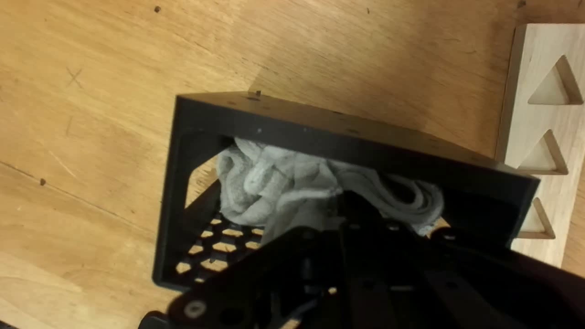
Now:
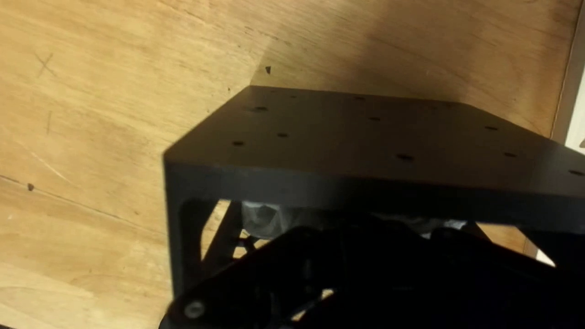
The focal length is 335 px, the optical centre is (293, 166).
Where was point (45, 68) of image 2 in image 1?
[74, 80]
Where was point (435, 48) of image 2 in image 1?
[396, 84]
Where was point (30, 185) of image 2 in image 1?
[42, 180]
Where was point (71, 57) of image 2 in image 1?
[96, 72]
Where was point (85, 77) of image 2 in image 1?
[106, 90]
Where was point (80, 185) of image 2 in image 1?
[86, 183]
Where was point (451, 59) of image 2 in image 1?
[408, 94]
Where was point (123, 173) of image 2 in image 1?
[126, 174]
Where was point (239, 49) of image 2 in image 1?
[236, 75]
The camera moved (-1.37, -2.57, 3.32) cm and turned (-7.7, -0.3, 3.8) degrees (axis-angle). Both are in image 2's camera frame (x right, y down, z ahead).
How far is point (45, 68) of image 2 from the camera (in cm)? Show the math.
Same point in image 1: (74, 80)
Lens distortion: small
Corrected for the turn = (74, 80) rotated by (7.7, 0.3, -3.8) degrees = (60, 46)
Shift in y = 46 - 68 = -22 px
Pixels from centre = 46 - 166 = -120 px
Depth = (focal length × move down - pixels from centre × move ahead) / shift = (335 × (-2.57) - (-120) × 3.32) / (-22) = (-860.95 - (-398.4)) / (-22) = -462.55 / (-22) = 21.0 cm
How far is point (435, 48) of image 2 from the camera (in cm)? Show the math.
Same point in image 1: (396, 84)
Lens distortion: small
Corrected for the turn = (396, 84) rotated by (7.7, 0.3, -3.8) degrees = (395, 27)
Shift in x = 395 - 435 = -40 px
Pixels from centre = 395 - 293 = 102 px
Depth = (focal length × move right - pixels from centre × move ahead) / shift = (335 × (-1.37) - 102 × 3.32) / (-40) = (-458.95 - 338.64) / (-40) = -797.59 / (-40) = 19.9 cm
